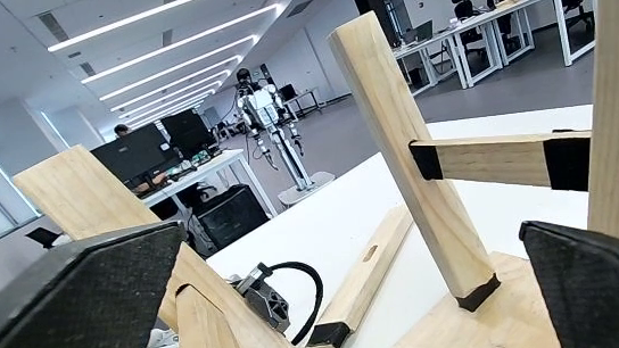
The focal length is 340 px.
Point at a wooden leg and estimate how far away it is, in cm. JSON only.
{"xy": [361, 47], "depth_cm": 22.5}
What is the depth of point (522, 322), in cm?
24.5
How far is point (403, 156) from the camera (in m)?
0.24
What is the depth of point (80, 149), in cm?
19.5
